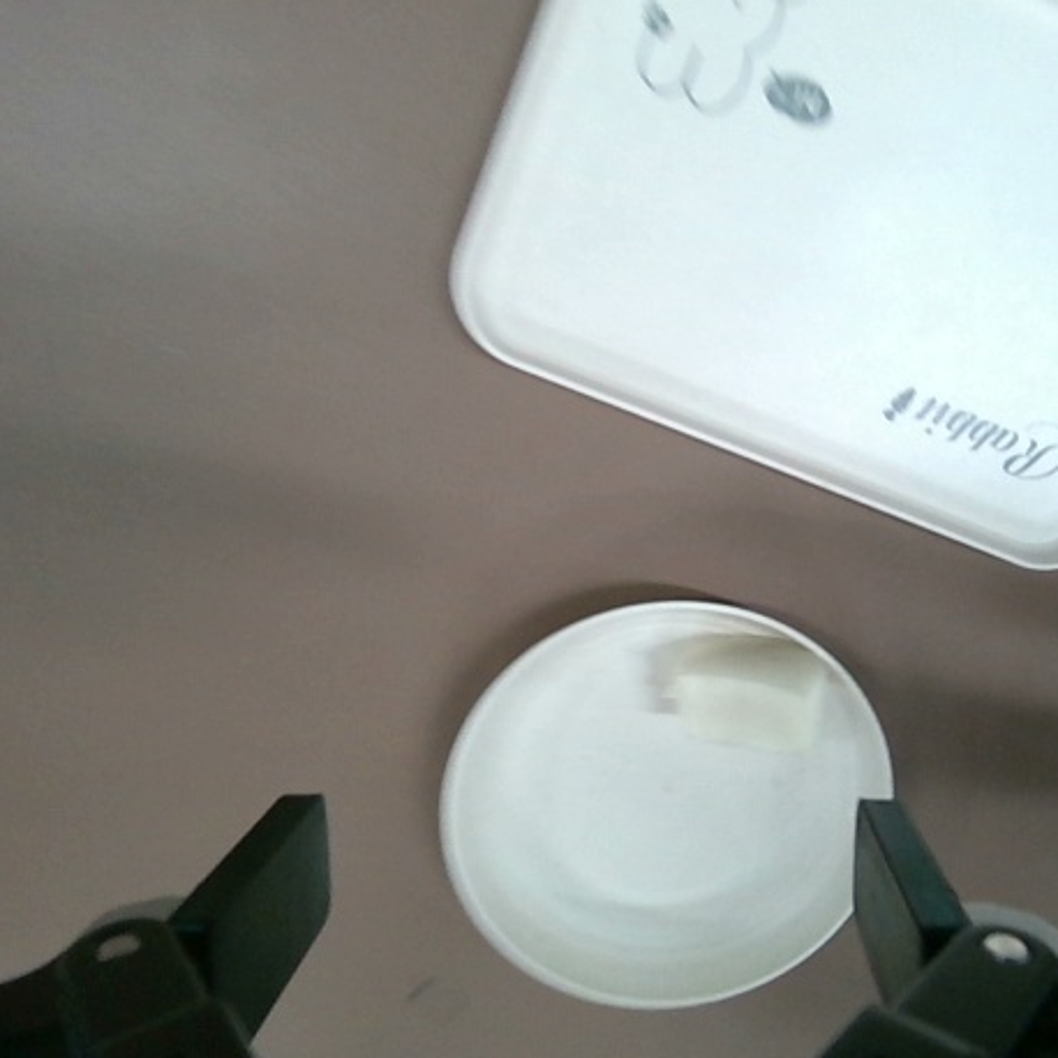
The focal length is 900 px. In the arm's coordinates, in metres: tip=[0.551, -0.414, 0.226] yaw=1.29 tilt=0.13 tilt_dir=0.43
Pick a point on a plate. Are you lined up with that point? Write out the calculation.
Plate: at (652, 867)
Where the gripper would land: (578, 562)
Gap right in the picture ≈ 0.029 m
Gap up in the picture ≈ -0.149 m
Picture right, in the arm's axes = (cos(yaw), sin(yaw)) = (cos(1.29), sin(1.29)) = (0.277, 0.961)
Picture up, in the arm's axes = (-sin(yaw), cos(yaw)) = (-0.961, 0.277)
Move = gap right × picture right + gap up × picture up = 0.029 × (0.277, 0.961) + (-0.149) × (-0.961, 0.277) = (0.151, -0.013) m
Goal = tip + move = (0.551, -0.414) + (0.151, -0.013) = (0.702, -0.427) m
Distance to move = √(0.151² + (-0.013)²) = 0.152 m
Lined up (within 0.02 m)? 0.152 ≥ 0.02, so no
